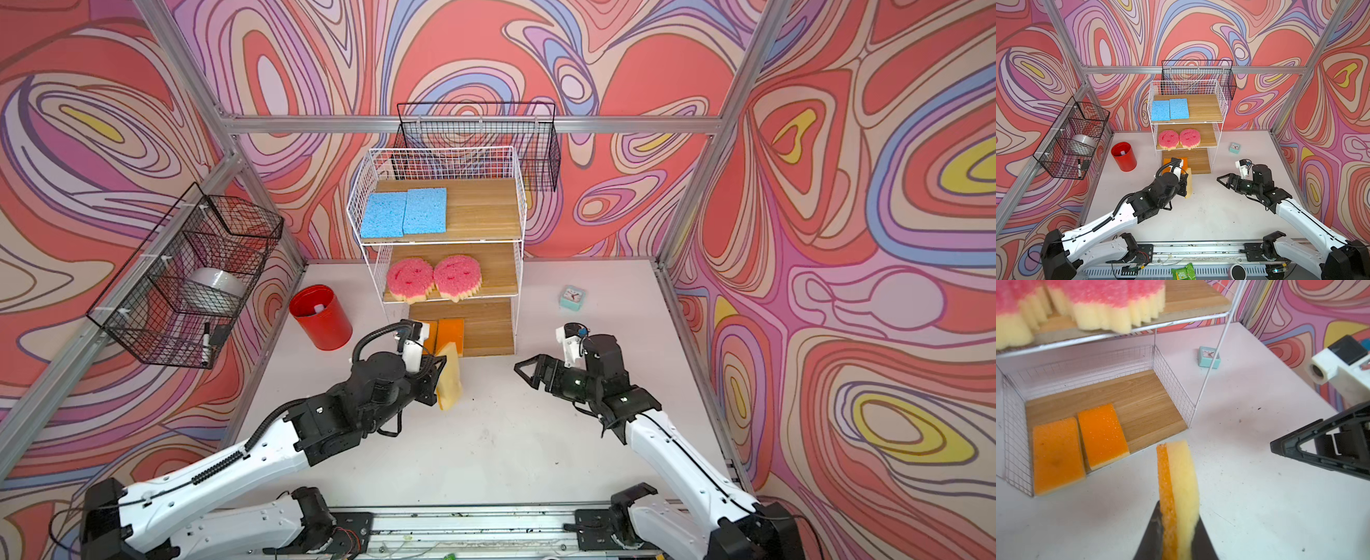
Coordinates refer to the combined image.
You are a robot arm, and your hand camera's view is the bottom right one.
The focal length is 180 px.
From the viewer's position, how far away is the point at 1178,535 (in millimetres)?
75

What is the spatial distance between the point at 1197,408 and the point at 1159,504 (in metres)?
0.36

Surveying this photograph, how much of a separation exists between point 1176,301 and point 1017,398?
40.3 centimetres

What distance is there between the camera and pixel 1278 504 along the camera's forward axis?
1.172ft

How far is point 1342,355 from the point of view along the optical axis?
0.21 metres

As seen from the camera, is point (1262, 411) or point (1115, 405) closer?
point (1115, 405)

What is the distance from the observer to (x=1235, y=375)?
21.36 inches

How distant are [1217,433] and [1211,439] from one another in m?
0.02

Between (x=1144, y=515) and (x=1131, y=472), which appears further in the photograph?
(x=1131, y=472)

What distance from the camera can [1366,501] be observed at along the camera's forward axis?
1.305ft

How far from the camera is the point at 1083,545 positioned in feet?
0.86

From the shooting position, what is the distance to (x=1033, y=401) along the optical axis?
354 millimetres

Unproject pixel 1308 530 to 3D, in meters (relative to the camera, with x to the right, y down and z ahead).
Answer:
(0.229, 0.189, 0.342)

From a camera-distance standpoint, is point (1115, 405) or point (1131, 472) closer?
point (1131, 472)

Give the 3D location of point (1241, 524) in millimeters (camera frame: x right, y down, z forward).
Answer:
(103, 173, 323)

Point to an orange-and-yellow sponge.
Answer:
[1180,475]

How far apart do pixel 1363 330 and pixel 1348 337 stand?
0.42m

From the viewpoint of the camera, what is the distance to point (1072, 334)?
13.4 cm
